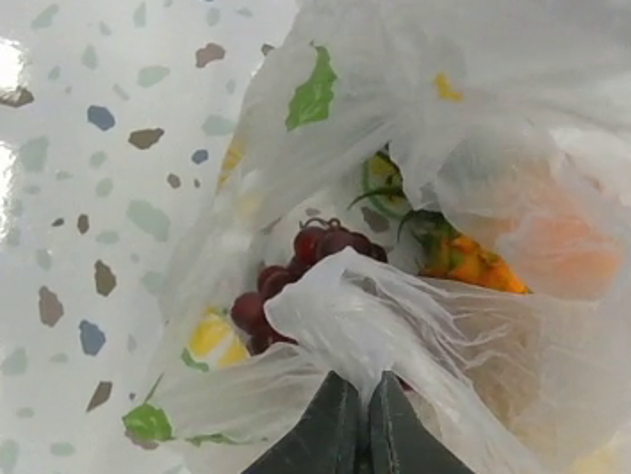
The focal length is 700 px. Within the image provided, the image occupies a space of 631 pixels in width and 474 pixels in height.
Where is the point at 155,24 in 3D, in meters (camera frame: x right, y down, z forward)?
(-0.090, -0.121, 0.421)

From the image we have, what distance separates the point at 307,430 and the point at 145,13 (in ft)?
1.20

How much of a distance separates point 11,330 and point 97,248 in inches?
2.36

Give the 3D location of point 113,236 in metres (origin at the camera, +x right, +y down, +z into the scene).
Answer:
(-0.109, 0.000, 0.390)

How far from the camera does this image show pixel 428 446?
0.318ft

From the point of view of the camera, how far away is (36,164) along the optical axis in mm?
389

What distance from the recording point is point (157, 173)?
403 millimetres

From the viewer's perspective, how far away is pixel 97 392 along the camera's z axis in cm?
37.1

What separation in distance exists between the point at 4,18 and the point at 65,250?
13.1cm

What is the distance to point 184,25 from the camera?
16.70 inches

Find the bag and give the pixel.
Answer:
(394,310)

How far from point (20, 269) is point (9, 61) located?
11.4 cm

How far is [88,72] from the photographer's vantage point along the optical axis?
40.6cm

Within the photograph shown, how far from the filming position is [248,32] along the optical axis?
0.43m

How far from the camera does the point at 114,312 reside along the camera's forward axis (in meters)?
0.38
